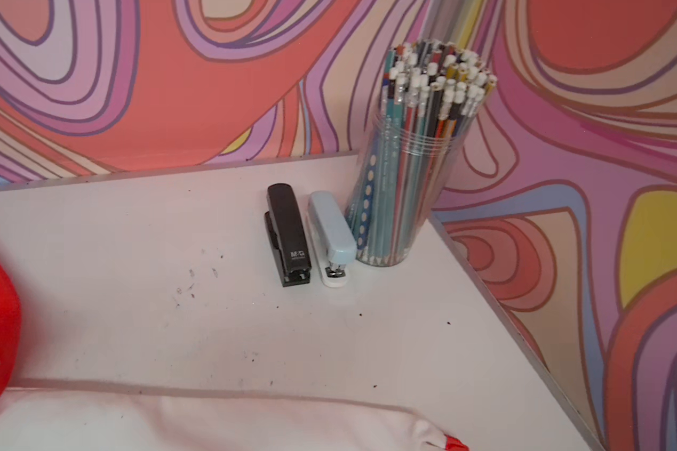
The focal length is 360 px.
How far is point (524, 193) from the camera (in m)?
0.38
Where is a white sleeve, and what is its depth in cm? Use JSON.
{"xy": [234, 450], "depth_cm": 27.4}
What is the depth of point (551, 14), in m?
0.33
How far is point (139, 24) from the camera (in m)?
0.38
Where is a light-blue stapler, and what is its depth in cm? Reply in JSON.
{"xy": [331, 241], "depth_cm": 35.8}
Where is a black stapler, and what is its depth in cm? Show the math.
Position in the image: (288, 239)
Endpoints: (274, 184), (299, 285)
Size in the image = sqrt((299 - 274)^2 + (285 - 184)^2) = 104 px
Real size ≈ 10.7 cm
Distance = focal length * real size / size in the image = 360 * 10.7 / 104 = 37.0 cm
